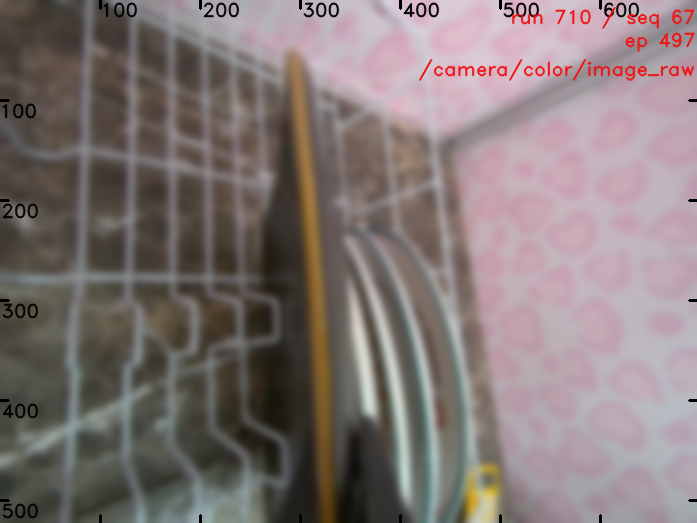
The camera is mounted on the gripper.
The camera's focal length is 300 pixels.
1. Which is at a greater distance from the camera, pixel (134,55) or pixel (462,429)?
Pixel (134,55)
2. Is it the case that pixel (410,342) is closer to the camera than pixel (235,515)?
Yes
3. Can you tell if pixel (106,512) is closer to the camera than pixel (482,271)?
Yes
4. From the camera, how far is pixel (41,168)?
Approximately 7.6 in
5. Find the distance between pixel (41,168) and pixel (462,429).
Approximately 11.4 in
